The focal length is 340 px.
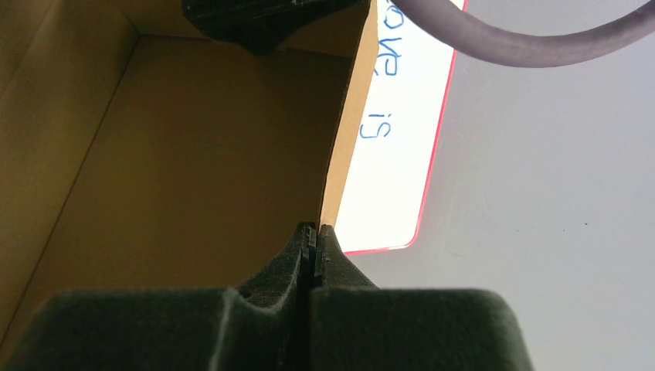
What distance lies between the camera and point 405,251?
0.57 meters

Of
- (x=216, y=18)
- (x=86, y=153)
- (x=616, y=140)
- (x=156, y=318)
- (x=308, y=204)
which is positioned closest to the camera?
(x=156, y=318)

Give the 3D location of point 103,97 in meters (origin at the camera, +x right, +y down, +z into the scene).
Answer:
(-0.153, -0.061, 0.224)

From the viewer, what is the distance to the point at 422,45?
1.459 feet

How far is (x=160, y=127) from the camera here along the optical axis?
0.22m

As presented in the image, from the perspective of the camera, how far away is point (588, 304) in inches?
19.02

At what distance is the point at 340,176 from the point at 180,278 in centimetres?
11.5

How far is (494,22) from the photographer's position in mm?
523

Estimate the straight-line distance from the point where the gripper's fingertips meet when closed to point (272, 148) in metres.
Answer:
0.08

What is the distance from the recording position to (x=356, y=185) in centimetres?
46.4

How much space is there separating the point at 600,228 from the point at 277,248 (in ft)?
1.67

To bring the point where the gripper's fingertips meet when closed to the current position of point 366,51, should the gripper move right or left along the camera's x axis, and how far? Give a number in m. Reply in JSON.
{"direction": "right", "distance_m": 0.025}

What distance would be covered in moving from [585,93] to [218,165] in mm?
539

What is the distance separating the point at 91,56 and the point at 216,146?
99 mm

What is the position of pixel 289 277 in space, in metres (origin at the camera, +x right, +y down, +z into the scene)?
(-0.010, 0.023, 0.084)

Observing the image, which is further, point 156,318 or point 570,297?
point 570,297

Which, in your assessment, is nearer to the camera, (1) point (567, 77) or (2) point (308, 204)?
(2) point (308, 204)

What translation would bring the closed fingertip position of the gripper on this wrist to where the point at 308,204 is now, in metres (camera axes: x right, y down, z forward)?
(-0.007, -0.009, 0.051)

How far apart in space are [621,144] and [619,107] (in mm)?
54

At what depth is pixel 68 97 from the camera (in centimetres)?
20.3

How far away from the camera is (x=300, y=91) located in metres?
0.21

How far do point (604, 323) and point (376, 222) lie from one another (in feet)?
1.17

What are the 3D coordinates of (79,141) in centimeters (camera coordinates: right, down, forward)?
(-16.3, -3.0, 21.6)

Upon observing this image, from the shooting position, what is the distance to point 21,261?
0.655 ft

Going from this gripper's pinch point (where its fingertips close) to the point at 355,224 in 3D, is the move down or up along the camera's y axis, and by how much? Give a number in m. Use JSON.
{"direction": "down", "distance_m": 0.034}

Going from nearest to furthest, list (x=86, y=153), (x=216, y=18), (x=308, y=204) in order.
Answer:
(x=216, y=18), (x=308, y=204), (x=86, y=153)

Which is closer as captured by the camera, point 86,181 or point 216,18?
point 216,18
